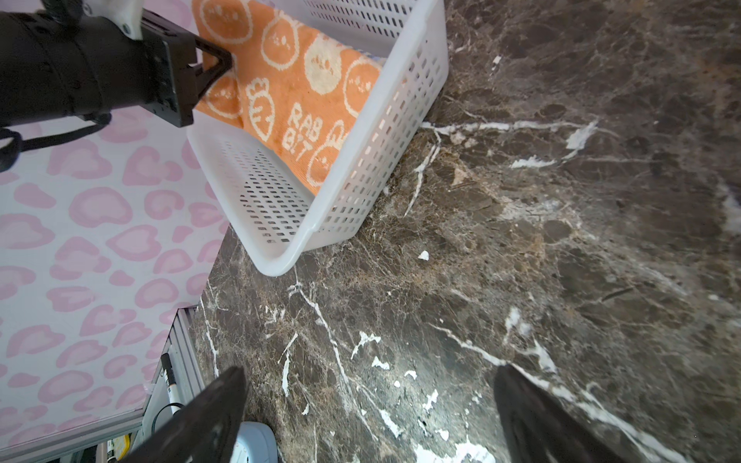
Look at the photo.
[request] Does the white basket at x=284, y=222 lie on the left-hand or right-hand side of the gripper?
[reply] left
[request] how far till the fingertips are even with the orange towel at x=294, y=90
(in centimetres)
[reply] 25.7
[request] Which side of the fingers is the orange towel on, and how far over? (in centimetres) Use signs: + is left.
[reply] 7.7
[request] What's the forward offset of the white basket from the fingertips along the tool axis? (in centimetres)
[reply] 19.0
